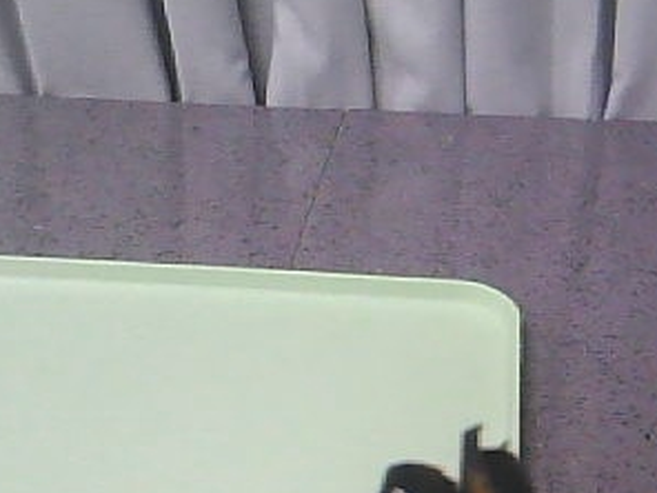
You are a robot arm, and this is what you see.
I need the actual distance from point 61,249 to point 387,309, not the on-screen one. 7.9 inches
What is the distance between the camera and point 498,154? 29.1 inches
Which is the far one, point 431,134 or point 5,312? Point 431,134
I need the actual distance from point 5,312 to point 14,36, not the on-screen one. 13.0 inches
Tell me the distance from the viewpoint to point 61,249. 25.4 inches
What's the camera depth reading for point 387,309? 22.5 inches
